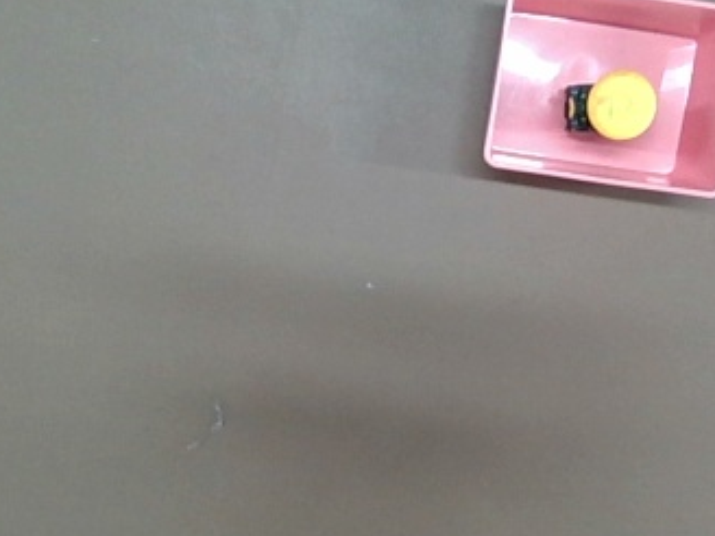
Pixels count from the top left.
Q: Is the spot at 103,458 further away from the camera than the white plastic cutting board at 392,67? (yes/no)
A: not in frame
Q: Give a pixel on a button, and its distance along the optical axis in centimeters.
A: 620,105, 45 centimeters
